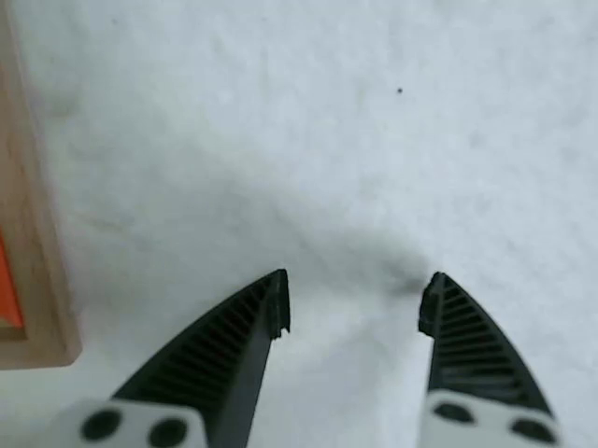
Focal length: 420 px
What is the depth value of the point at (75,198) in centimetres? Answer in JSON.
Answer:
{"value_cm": 11}
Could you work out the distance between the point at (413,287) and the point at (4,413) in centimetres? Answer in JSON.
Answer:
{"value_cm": 14}
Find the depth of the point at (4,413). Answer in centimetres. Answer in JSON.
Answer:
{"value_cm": 14}
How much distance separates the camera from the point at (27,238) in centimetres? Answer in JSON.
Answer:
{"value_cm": 11}
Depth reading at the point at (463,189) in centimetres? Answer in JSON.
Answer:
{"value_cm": 11}
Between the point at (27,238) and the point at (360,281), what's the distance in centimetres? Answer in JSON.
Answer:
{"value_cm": 9}
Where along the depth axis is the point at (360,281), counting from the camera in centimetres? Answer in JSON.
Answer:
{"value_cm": 12}
